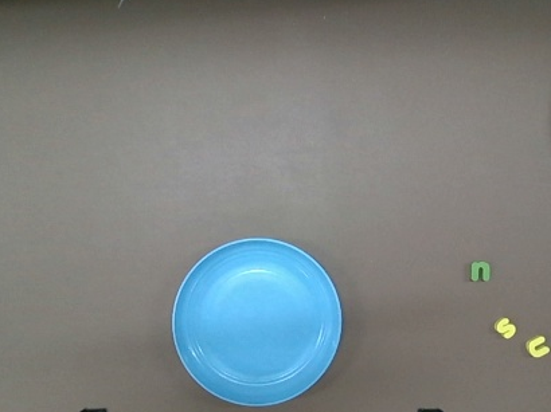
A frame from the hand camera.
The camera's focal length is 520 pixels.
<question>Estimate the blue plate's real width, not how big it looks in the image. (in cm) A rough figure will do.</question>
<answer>20 centimeters</answer>
